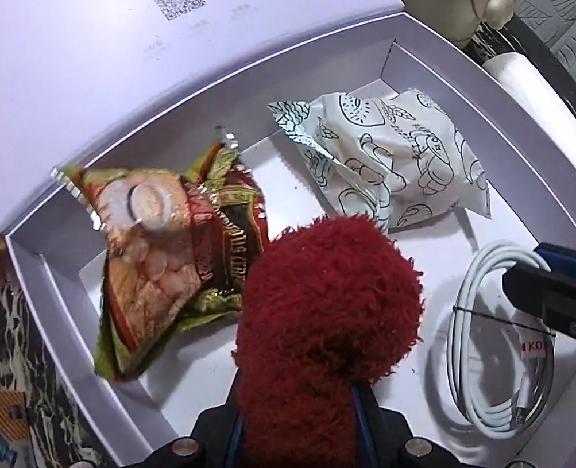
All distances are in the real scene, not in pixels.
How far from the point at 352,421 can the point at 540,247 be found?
0.337ft

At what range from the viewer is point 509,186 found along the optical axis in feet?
0.566

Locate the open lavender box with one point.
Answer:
(467, 92)

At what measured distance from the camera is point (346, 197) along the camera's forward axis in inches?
6.08

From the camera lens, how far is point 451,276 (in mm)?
161

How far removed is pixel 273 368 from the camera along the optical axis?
9.0 cm

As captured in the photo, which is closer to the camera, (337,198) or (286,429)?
(286,429)

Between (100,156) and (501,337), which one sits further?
(501,337)

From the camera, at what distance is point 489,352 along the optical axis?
147mm

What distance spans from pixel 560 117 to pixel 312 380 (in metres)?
0.240

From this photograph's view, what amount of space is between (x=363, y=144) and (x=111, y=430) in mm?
137

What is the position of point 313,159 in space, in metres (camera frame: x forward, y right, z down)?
(0.160, 0.012, -0.035)

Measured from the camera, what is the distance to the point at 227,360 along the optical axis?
5.58 inches

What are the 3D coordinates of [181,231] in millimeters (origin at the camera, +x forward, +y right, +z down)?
(110, -34, -1)

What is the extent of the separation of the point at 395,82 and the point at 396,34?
34 millimetres

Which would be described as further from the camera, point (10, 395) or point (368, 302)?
point (10, 395)

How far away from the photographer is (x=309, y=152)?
0.159 metres

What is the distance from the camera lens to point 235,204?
12.2 centimetres
